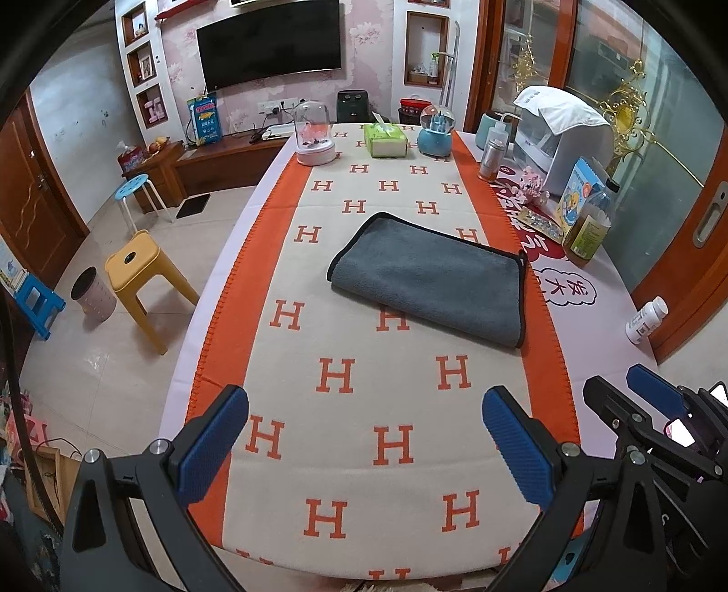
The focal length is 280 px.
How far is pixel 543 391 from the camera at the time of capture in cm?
31.6

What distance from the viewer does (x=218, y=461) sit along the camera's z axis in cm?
7.8

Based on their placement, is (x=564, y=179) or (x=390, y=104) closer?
(x=564, y=179)

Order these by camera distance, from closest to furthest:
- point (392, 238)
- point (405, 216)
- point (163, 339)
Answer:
point (392, 238), point (405, 216), point (163, 339)

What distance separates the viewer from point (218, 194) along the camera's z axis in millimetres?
1948

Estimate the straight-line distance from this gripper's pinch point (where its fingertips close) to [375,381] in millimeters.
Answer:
212

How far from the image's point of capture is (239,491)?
0.250 meters

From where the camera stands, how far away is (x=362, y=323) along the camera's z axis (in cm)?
38.3

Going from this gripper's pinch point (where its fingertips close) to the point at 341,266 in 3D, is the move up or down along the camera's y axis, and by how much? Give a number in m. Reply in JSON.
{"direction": "up", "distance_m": 0.095}

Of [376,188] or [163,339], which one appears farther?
[163,339]

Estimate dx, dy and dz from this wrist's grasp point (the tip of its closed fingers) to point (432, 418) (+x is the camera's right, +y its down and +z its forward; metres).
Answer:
(0.083, 0.096, 0.176)

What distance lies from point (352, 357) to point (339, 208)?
1.053 ft

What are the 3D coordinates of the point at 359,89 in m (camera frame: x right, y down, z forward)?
(-0.023, -1.665, 1.649)

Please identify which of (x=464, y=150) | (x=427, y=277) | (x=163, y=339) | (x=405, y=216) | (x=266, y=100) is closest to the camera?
(x=427, y=277)

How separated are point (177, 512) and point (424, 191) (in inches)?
25.42

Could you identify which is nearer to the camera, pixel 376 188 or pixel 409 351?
pixel 409 351

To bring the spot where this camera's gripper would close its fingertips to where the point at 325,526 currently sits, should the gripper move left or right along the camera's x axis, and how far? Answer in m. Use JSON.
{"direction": "left", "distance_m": 0.040}

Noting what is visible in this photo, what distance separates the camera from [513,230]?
20.00 inches

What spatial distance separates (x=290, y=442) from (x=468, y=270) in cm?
35.8

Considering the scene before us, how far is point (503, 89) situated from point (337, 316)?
5.437 ft

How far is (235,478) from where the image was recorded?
259mm

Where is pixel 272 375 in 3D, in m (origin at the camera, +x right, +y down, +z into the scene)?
(-0.115, 0.085, 0.339)

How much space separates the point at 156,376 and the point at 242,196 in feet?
4.748

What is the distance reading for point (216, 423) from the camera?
0.267 feet

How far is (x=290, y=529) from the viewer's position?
22.8cm

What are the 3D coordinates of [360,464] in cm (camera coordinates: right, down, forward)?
(-0.3, 17.3, 27.6)

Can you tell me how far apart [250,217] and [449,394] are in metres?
0.494
